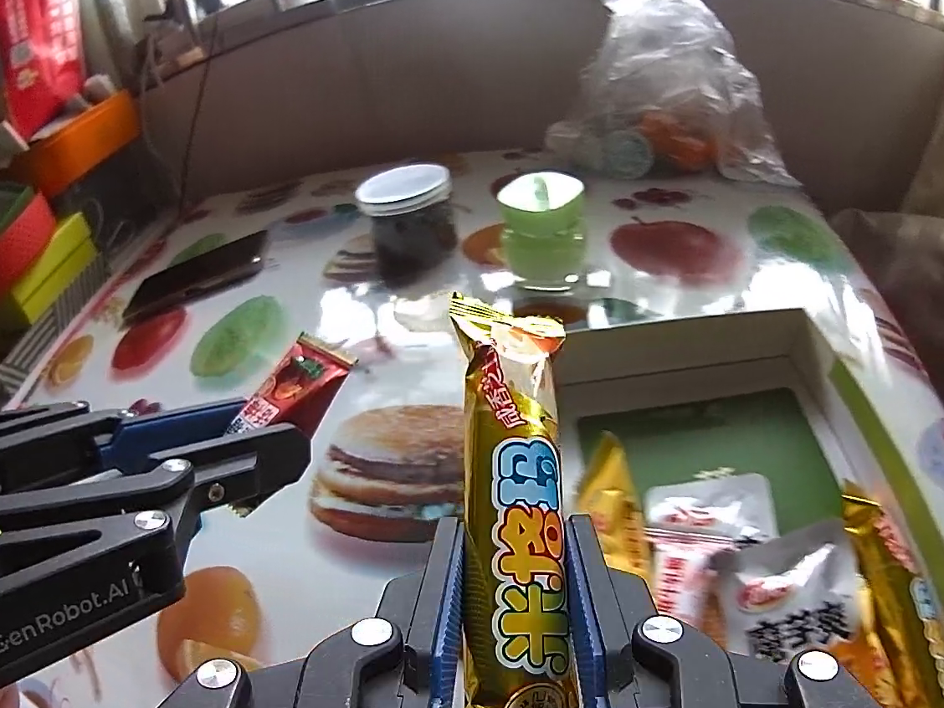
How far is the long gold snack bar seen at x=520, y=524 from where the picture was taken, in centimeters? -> ~10.7 cm
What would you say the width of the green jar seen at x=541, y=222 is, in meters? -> ~0.053 m
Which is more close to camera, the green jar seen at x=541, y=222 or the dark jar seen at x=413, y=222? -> the green jar
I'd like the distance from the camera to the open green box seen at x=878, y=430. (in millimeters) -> ~184 mm
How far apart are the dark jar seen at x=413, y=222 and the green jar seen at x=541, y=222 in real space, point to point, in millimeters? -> ~105 mm
